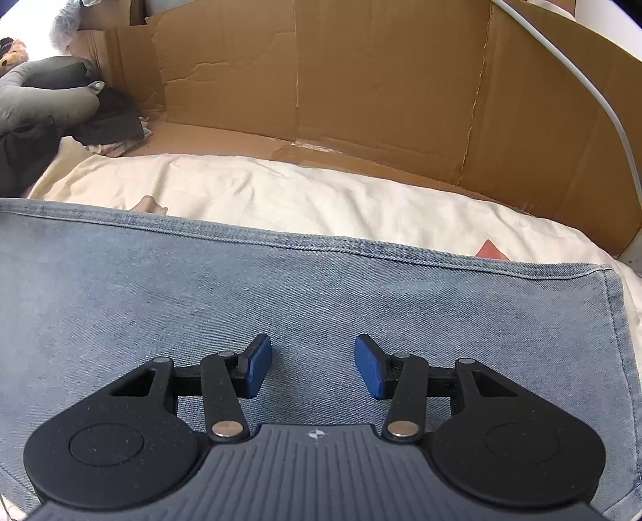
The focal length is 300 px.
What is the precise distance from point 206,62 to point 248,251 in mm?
363

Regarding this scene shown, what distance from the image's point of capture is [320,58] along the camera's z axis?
281 millimetres

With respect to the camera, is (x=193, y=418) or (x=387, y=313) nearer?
(x=193, y=418)

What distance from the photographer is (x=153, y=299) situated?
7.04 inches

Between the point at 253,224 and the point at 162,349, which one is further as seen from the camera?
the point at 253,224

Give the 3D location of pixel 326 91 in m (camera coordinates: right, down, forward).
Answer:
(0.005, -0.218, 0.309)

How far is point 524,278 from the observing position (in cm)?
19.1

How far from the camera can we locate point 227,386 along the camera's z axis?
0.077 meters

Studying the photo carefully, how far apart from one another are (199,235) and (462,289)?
194 mm

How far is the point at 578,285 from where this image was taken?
0.588ft

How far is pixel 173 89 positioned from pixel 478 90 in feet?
1.590

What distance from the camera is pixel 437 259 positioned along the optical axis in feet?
0.660

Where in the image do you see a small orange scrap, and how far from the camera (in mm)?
(490, 249), 213 mm

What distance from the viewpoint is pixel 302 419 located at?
13.7cm

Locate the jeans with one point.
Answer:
(281, 289)

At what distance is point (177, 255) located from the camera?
0.203 meters

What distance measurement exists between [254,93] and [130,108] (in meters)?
0.295

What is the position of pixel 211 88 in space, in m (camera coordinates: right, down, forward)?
(-0.174, -0.291, 0.380)
